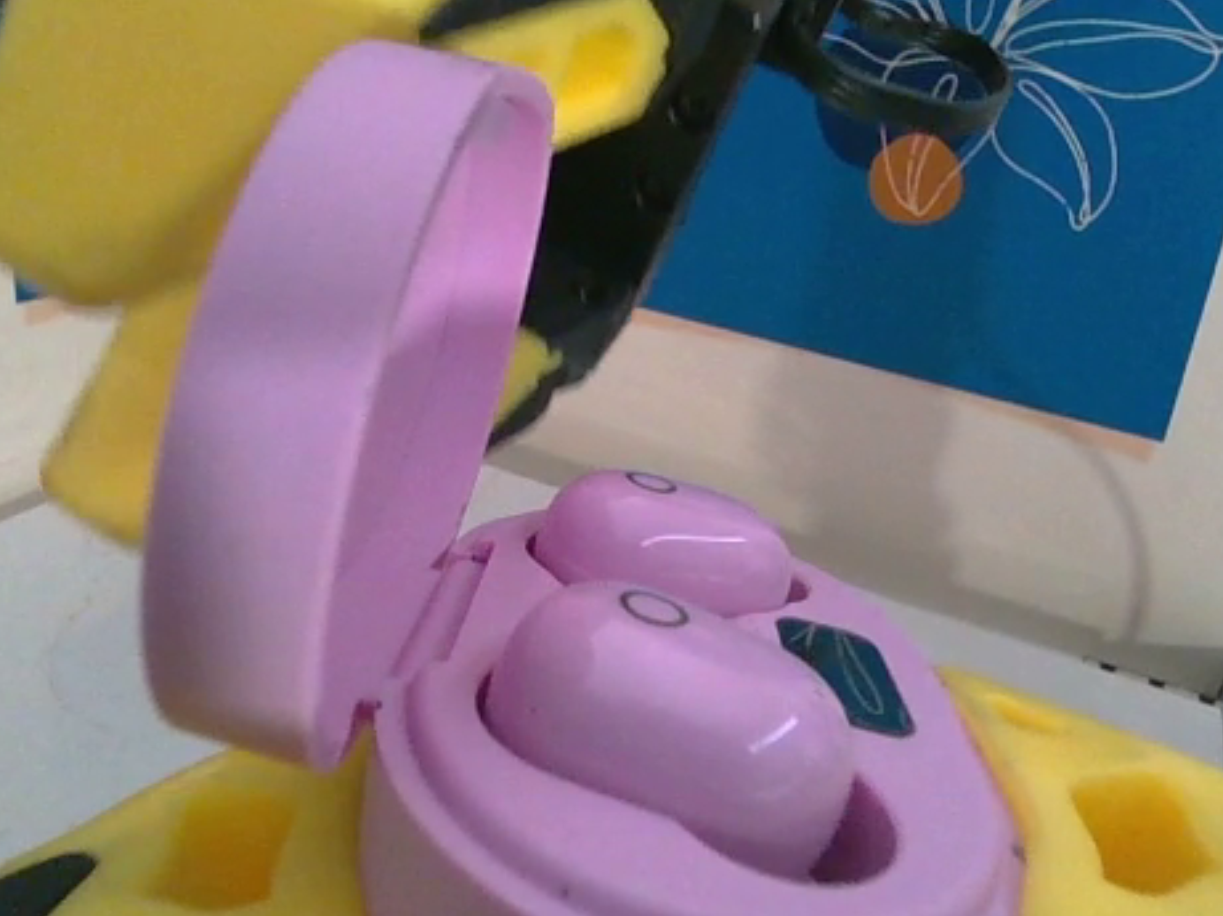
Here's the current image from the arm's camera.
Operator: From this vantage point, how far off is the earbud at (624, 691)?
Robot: 6.0 cm or so.
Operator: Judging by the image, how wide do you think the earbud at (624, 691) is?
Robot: Close to 1.2 cm.
